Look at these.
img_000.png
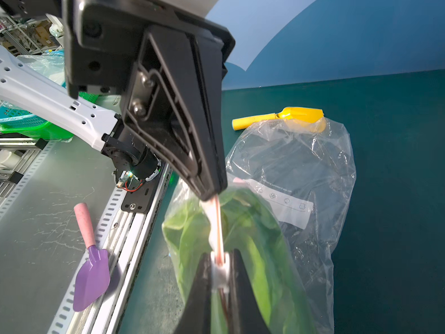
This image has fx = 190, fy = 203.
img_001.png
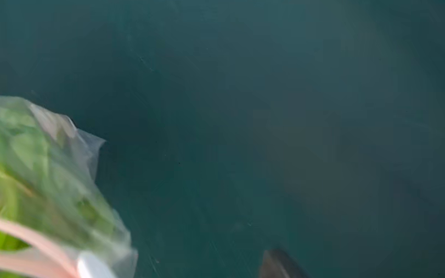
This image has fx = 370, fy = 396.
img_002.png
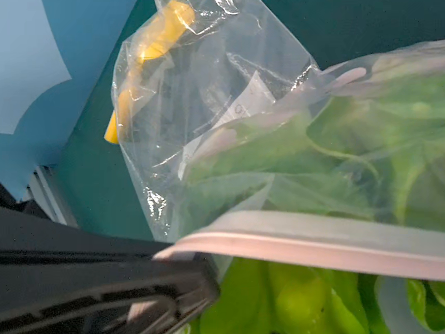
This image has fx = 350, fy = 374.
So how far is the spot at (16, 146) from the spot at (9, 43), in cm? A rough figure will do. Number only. 17
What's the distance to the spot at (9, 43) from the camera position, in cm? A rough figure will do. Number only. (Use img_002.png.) 55
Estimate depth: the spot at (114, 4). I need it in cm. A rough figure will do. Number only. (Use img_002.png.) 61
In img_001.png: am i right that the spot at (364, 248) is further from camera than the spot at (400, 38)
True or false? false
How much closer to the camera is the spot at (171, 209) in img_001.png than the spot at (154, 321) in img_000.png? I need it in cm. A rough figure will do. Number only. 6
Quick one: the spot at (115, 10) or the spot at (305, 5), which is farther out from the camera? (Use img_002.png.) spot at (115, 10)
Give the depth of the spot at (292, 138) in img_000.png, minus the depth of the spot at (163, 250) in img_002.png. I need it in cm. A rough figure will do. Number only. 33
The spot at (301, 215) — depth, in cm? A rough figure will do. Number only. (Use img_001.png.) 27
